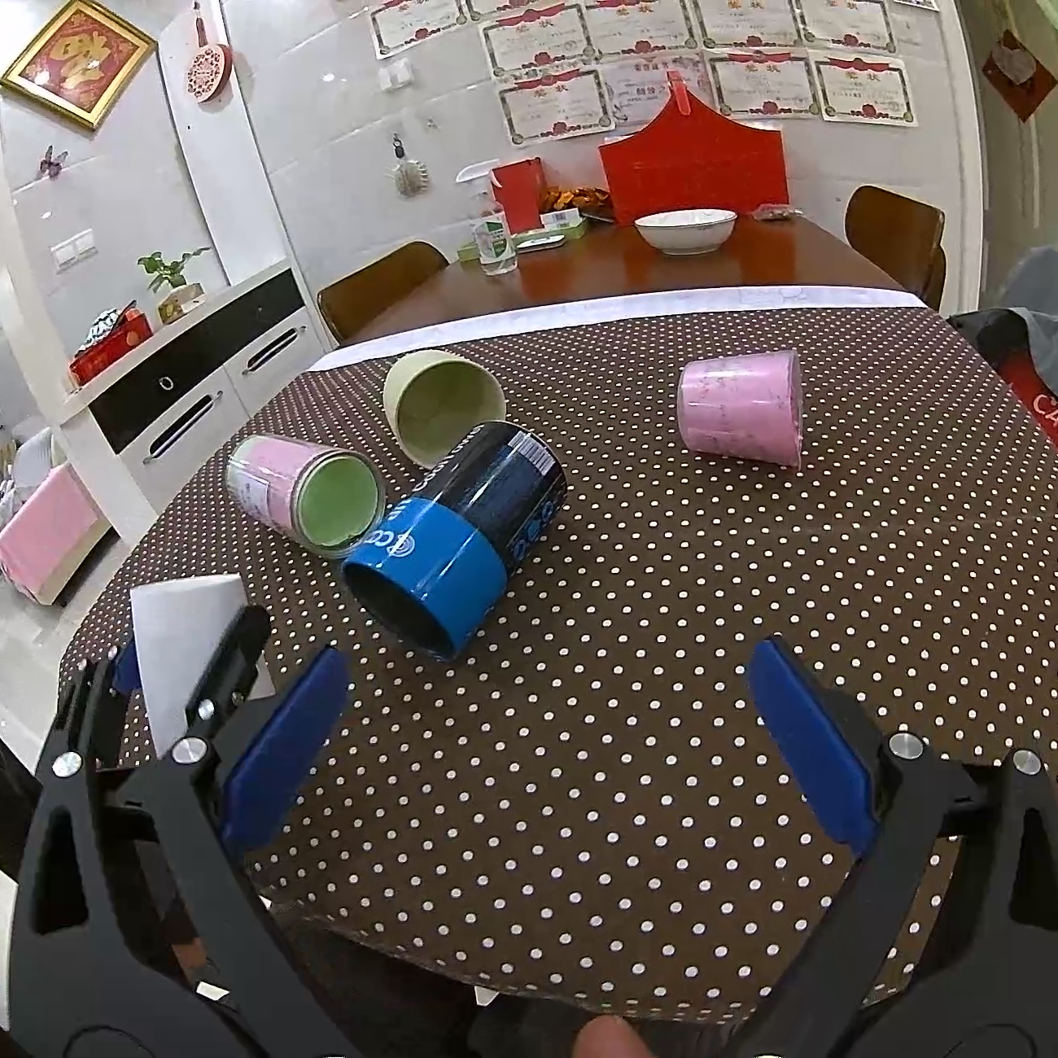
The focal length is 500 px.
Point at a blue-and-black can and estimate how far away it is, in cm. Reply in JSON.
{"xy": [443, 556], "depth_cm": 20.5}
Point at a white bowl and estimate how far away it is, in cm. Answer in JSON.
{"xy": [682, 233], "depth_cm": 66.5}
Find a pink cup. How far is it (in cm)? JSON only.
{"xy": [736, 405], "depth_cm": 25.7}
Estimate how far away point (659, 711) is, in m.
0.187
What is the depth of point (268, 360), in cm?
137.5
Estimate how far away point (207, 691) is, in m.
0.137
